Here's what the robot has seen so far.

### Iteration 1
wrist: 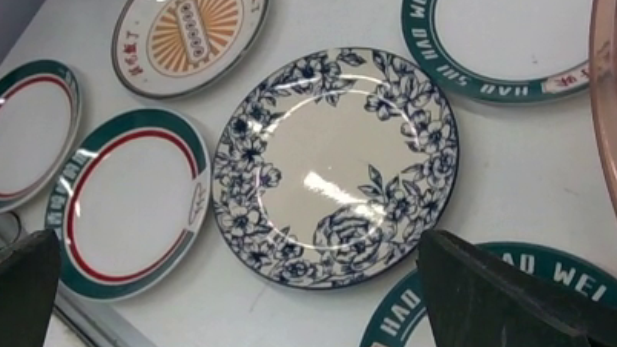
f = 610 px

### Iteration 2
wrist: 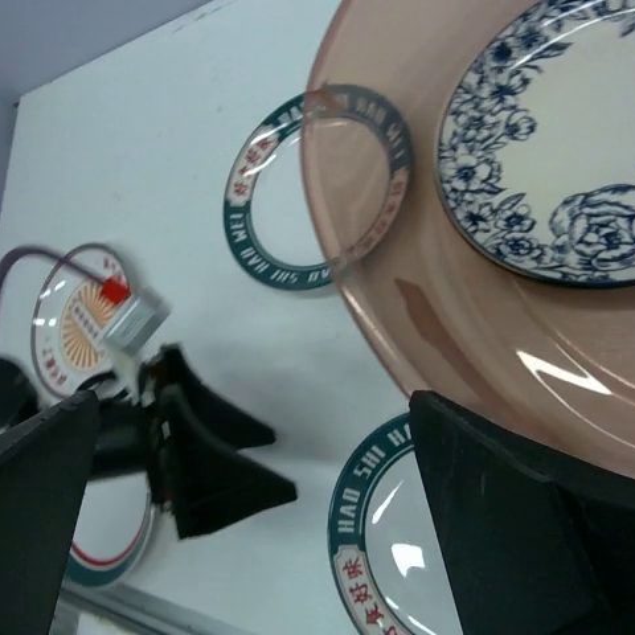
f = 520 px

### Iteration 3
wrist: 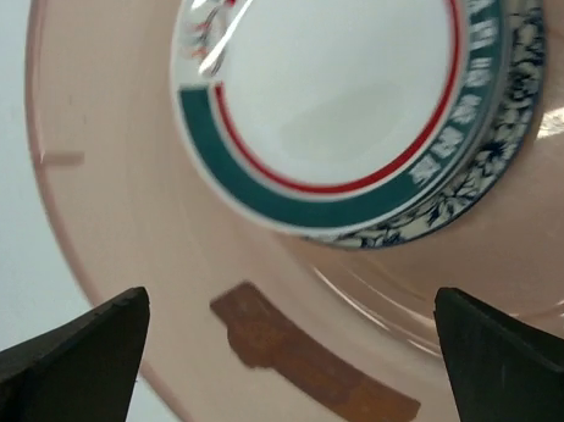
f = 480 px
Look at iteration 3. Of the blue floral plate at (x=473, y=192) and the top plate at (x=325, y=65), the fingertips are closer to the blue floral plate.
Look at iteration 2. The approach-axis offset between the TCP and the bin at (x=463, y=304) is 19.2 cm.
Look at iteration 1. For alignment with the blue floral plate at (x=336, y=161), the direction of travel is right.
